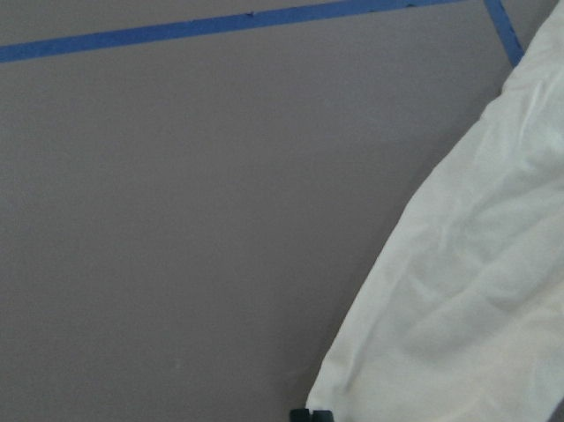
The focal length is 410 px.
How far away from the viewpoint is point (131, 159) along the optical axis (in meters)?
0.20

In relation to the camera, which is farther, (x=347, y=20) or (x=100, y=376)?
(x=347, y=20)

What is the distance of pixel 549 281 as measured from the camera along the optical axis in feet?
0.63

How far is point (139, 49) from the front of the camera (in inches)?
8.54

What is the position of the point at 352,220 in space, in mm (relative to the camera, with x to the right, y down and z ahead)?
(34, 5, 199)

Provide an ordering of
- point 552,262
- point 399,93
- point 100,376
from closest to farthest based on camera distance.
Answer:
point 100,376 < point 552,262 < point 399,93

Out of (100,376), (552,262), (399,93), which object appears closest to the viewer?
(100,376)

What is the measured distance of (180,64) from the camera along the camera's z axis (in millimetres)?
216

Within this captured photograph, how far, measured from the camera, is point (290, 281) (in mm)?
188

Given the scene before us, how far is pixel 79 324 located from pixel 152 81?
0.12 meters

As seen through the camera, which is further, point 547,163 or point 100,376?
point 547,163

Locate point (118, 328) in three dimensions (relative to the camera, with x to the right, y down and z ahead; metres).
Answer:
(-0.070, 0.051, 0.177)

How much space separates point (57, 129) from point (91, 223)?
5.2 cm

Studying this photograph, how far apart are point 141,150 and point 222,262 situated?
0.07 meters

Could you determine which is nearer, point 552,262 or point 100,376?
point 100,376

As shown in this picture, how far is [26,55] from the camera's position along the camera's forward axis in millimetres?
211

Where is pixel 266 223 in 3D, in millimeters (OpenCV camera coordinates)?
(-7, 6, 195)

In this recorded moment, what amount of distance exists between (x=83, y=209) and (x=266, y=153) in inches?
3.55

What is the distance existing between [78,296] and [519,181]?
214mm

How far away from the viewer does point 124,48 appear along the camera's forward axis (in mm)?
217

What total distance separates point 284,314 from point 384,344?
0.05 meters

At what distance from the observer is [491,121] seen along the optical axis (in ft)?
0.69

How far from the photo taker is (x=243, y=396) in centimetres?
17.3
